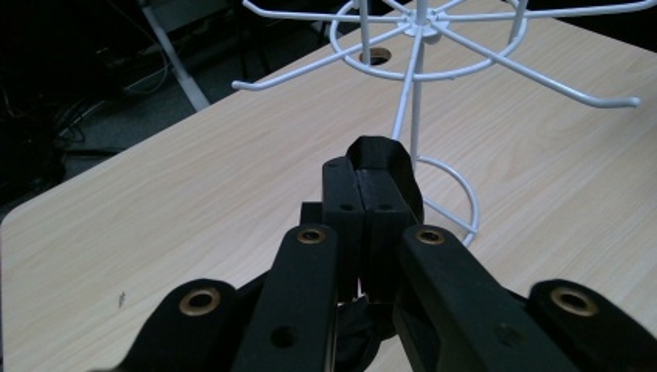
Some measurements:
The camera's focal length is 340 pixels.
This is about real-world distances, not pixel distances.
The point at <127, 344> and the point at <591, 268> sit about 418 mm from each other.
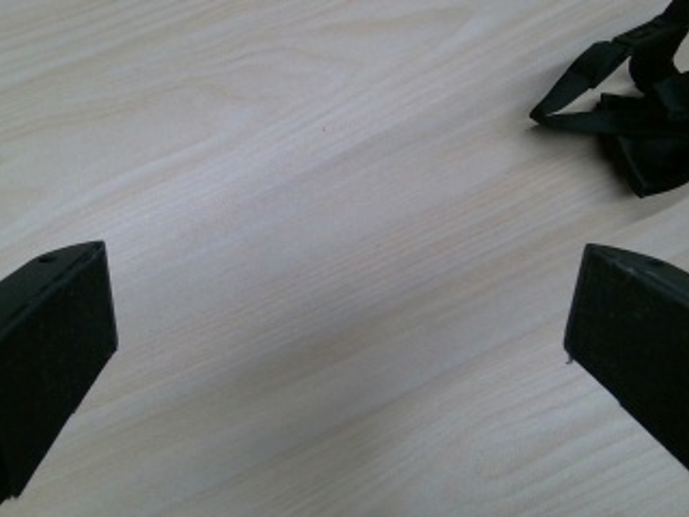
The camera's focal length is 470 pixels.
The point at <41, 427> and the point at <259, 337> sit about 104 mm from each other.
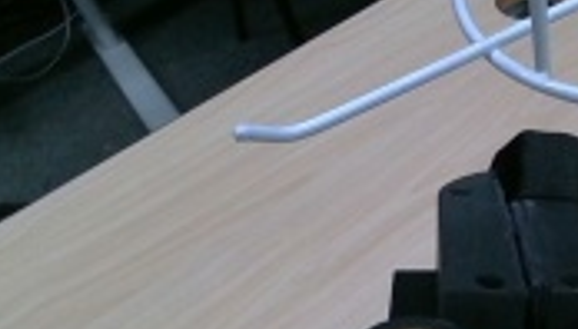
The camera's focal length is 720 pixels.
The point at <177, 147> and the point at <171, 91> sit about 1182 mm from each other.
